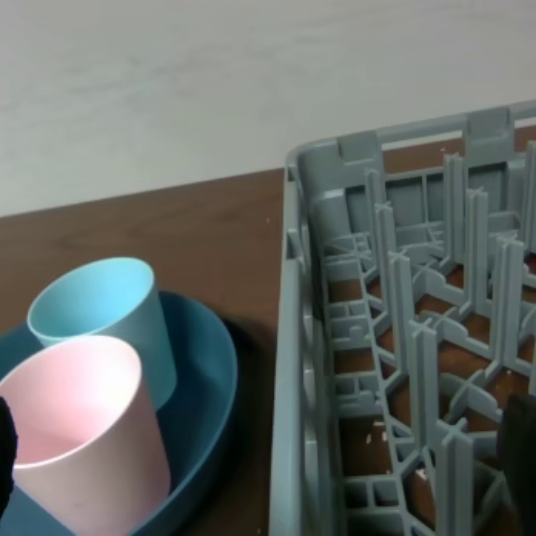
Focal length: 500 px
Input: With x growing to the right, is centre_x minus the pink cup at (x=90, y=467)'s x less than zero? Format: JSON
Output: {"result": "no"}
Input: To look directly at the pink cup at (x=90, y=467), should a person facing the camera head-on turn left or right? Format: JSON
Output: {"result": "right"}
